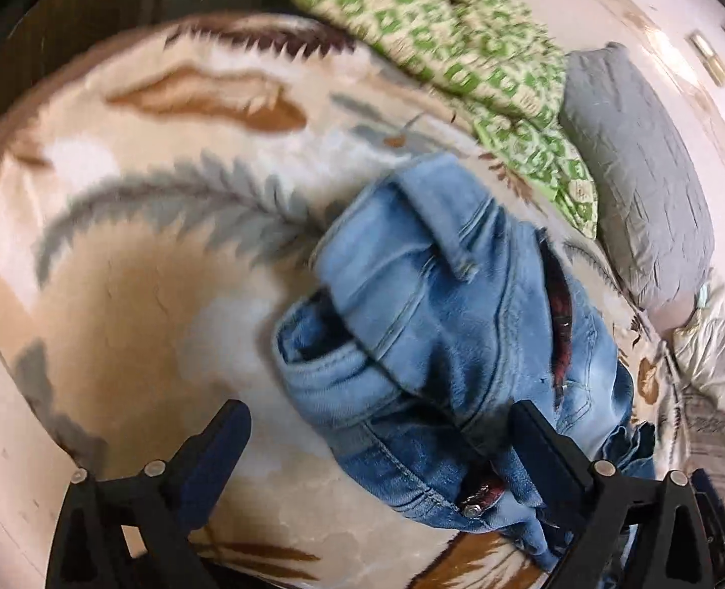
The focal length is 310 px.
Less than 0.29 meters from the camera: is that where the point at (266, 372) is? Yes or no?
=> yes
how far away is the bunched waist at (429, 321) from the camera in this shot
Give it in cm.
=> 12 centimeters
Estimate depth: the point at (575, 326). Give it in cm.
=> 18 centimeters
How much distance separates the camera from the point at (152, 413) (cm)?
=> 10 centimeters
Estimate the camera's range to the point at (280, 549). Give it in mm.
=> 98 millimeters
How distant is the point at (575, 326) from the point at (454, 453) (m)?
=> 0.13 meters
